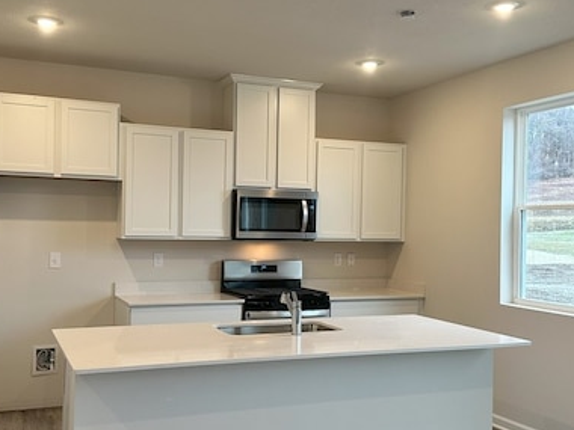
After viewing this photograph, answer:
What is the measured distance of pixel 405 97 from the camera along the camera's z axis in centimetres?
576

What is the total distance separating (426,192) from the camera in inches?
213

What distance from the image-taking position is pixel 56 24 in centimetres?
383

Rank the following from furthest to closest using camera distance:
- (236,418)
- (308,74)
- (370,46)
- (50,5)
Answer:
(308,74), (370,46), (50,5), (236,418)

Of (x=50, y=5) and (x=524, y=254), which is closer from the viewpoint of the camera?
(x=50, y=5)

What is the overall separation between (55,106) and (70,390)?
2.41 m

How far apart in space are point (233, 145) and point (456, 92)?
179 centimetres

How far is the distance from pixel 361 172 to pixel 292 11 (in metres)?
2.17

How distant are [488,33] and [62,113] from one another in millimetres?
2863

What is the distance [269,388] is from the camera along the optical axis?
2923 mm

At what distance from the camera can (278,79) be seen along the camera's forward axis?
5.09 metres

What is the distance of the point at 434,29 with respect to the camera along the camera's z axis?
12.8 feet

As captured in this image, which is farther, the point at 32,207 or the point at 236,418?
the point at 32,207

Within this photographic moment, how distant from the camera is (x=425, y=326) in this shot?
360 centimetres

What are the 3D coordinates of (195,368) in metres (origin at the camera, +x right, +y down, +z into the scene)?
(-0.40, 0.67, 2.78)

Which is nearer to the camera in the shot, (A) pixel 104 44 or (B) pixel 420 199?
(A) pixel 104 44

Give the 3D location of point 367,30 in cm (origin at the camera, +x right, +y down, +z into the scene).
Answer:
(48, -111, 392)

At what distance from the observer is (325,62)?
4669mm

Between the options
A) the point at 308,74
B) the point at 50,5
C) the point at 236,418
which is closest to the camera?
the point at 236,418

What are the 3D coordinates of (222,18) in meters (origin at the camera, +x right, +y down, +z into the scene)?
(-0.37, -1.12, 3.71)

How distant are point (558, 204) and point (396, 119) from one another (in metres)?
1.99

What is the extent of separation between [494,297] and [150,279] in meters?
2.59

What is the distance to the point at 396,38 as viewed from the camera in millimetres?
4071
